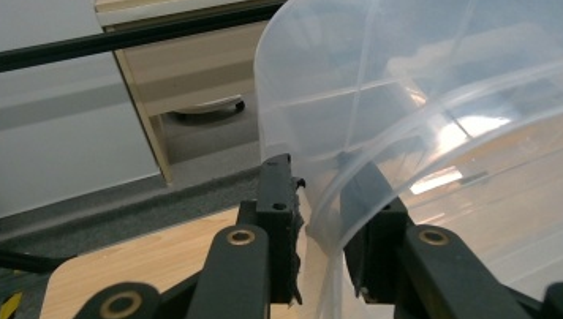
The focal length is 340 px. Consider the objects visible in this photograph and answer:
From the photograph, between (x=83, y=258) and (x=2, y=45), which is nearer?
(x=83, y=258)

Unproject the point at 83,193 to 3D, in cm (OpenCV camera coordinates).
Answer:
(-79.8, 13.7, 137.0)

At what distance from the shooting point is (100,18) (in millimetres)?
1064

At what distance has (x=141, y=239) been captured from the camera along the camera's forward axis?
1.418 feet

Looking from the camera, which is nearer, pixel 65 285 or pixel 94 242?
pixel 65 285

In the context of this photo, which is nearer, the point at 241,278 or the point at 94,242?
the point at 241,278

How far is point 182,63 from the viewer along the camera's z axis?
4.177 ft

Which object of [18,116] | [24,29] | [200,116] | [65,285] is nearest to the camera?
[65,285]

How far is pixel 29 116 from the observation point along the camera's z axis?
1149 mm

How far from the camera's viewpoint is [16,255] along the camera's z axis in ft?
3.59

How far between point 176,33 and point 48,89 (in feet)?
1.82

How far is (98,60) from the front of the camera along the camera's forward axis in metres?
1.14

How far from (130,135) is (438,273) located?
1394 millimetres

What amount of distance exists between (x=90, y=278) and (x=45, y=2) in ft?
3.19

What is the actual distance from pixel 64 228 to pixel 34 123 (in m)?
0.43

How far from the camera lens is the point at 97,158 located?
4.314 feet

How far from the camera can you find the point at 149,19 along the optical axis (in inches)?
44.19

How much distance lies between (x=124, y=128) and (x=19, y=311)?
2.200 feet

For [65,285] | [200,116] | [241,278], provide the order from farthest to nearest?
[200,116] → [65,285] → [241,278]

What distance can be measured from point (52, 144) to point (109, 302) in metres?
1.42

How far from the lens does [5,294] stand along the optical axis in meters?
1.09

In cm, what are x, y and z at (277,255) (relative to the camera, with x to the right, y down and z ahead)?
(-0.1, 2.3, 8.2)

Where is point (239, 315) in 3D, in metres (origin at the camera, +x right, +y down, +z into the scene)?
(-0.006, 0.024, 0.052)
